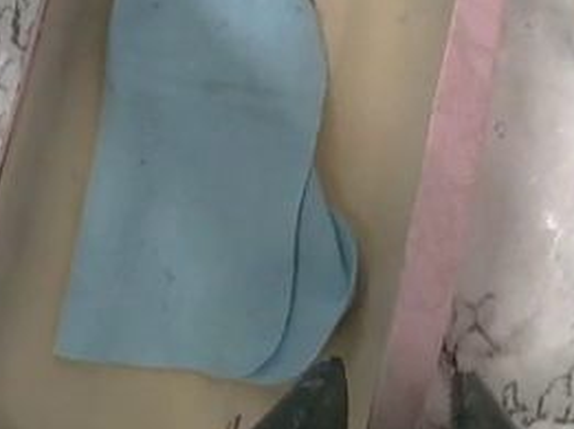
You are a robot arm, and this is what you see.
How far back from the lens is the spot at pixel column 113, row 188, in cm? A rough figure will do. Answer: 21 centimeters, roughly.
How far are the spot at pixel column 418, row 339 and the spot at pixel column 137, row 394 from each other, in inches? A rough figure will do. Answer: 3 inches or so.
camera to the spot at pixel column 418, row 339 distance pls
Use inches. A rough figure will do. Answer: Around 5 inches.
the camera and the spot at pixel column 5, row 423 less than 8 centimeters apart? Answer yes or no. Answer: No.
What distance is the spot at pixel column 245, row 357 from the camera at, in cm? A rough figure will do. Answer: It's about 20 centimeters away.
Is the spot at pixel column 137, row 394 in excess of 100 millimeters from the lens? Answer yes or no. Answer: Yes.
